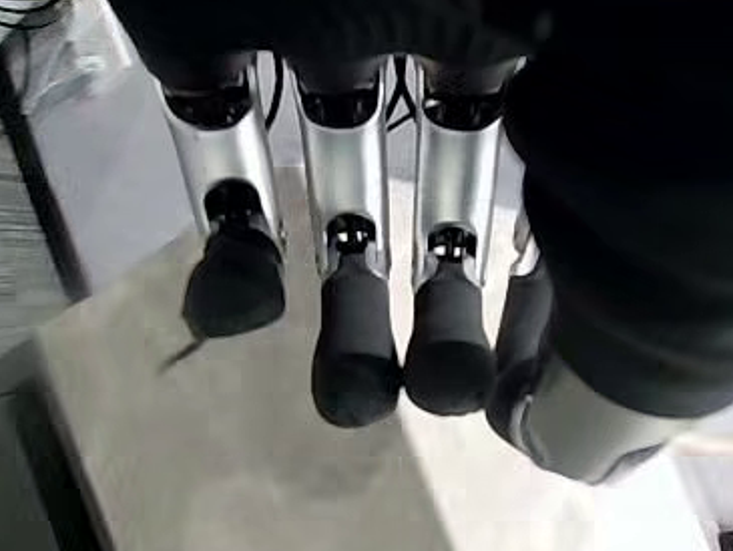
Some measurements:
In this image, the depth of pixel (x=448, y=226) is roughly 14.2 cm.
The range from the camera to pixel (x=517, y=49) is 6.7 cm.
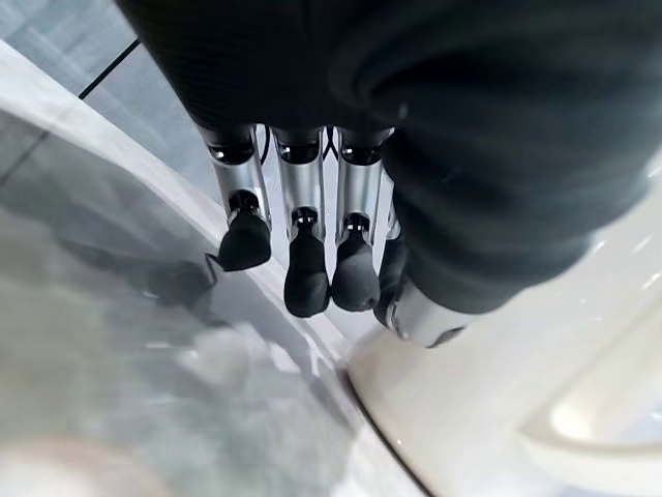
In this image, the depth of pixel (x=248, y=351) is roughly 12.2 cm.
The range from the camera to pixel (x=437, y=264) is 8.0 cm.
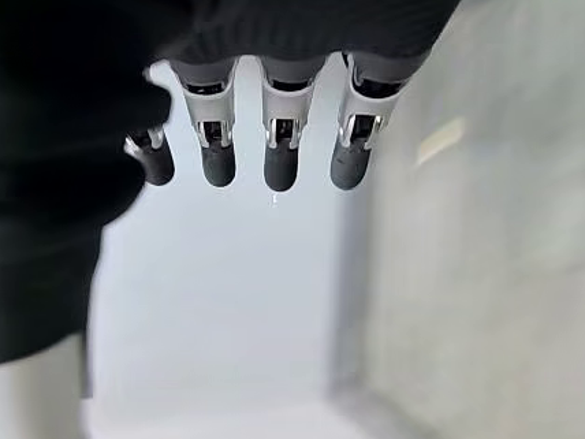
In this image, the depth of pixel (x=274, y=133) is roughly 18.7 cm.
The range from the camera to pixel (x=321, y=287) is 116.8 cm.
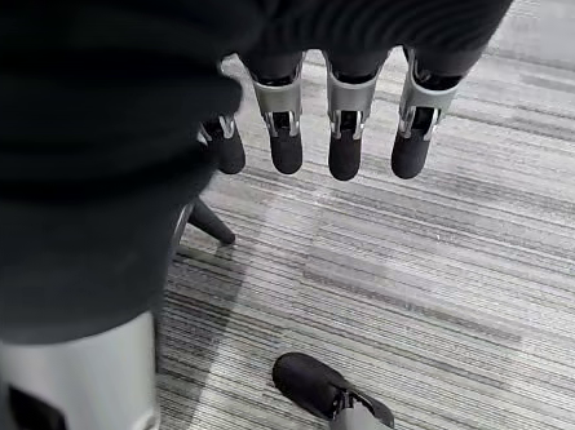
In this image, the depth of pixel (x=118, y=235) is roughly 7.1 cm.
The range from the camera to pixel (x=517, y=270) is 56.9 cm.
